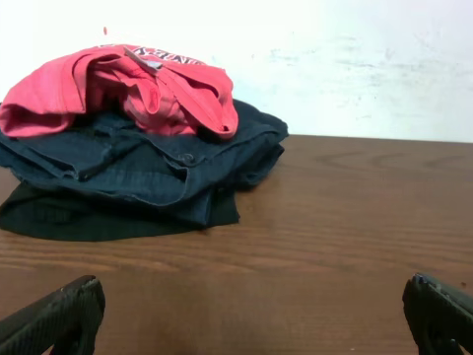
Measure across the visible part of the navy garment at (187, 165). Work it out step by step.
True span ≈ 30.2 cm
Edge pixels: (23, 180), (278, 158)
Apparent span = √((278 - 23)² + (180 - 158)²) = 256 px
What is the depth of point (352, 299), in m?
0.302
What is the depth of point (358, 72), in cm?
57.4
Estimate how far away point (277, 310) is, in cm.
28.7
